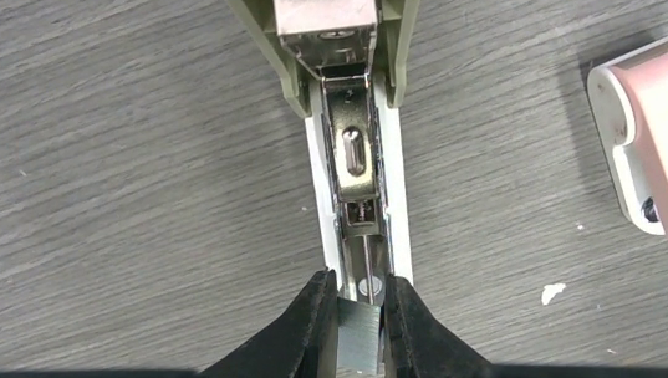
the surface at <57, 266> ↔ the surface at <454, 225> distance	144 mm
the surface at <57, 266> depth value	199 mm
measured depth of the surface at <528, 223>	188 mm
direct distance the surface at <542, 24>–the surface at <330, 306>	115 mm
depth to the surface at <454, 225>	189 mm
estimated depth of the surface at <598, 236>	188 mm
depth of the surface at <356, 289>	161 mm
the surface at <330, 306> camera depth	120 mm
